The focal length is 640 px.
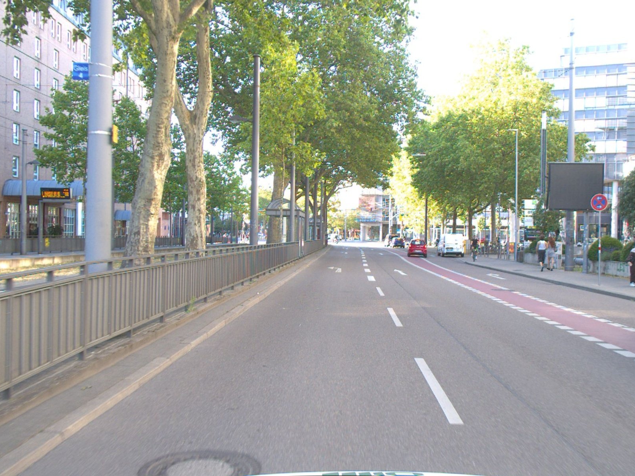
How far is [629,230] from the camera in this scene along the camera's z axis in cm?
2493

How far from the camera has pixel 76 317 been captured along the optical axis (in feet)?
20.7

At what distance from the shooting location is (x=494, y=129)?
66973 mm

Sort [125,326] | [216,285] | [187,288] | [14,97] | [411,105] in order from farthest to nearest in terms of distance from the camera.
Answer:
[14,97]
[411,105]
[216,285]
[187,288]
[125,326]

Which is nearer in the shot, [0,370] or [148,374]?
[0,370]

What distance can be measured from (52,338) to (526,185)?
2259 inches

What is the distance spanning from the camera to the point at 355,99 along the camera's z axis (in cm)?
3664

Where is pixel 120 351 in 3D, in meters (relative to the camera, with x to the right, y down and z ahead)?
(-2.31, 1.26, 7.59)

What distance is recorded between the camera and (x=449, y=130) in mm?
61027

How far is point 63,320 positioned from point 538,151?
186 ft

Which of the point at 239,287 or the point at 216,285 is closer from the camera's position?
the point at 216,285

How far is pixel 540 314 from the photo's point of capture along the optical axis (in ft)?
46.6

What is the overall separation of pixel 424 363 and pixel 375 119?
1429 inches

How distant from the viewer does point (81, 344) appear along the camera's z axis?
643 centimetres

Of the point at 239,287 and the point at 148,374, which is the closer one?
the point at 148,374

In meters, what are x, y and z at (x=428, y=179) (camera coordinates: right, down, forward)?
(11.42, -5.68, 65.49)

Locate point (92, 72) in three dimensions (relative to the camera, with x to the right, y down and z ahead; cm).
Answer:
(-274, -192, 788)

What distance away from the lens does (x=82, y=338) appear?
6.47 m

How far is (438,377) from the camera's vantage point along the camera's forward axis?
7.35m

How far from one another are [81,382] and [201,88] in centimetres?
1711

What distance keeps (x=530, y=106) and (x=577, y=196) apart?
3024 cm

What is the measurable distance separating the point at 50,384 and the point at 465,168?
57098mm

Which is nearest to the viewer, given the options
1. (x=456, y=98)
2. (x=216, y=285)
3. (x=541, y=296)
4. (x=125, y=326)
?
(x=125, y=326)
